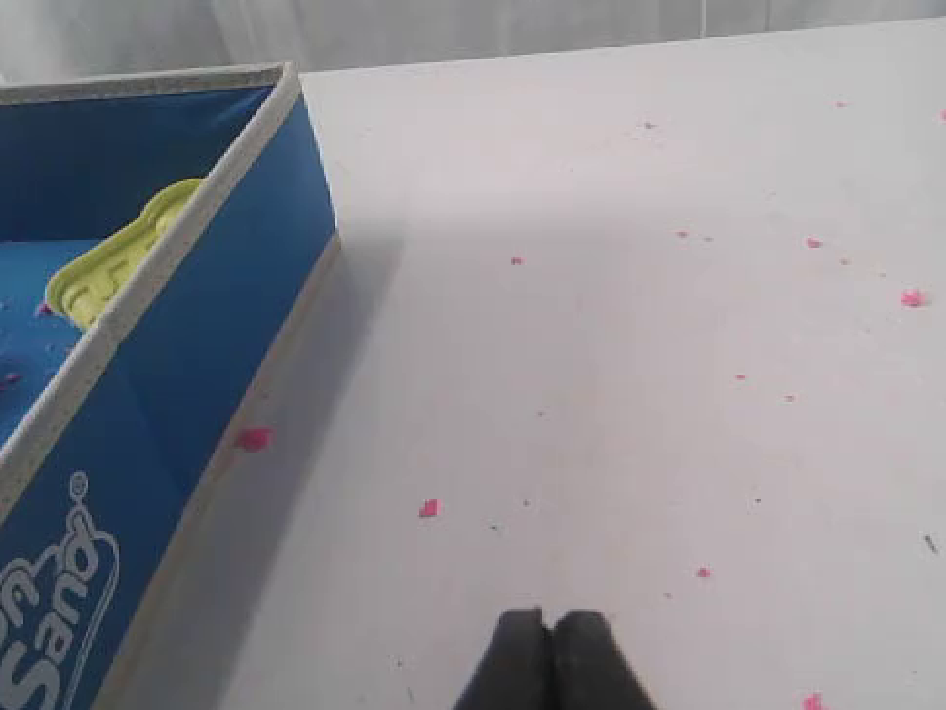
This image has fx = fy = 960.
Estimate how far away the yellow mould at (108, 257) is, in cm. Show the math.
True size: about 7.1 cm
Opposite edges: (59, 315), (172, 184)
Size in the image = sqrt((172 - 59)^2 + (315 - 184)^2) = 173 px
Depth = focal length * true size / size in the image = 960 * 7.1 / 173 = 39.4 cm
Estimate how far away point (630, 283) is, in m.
0.40
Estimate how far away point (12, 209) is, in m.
0.45
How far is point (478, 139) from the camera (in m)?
0.53
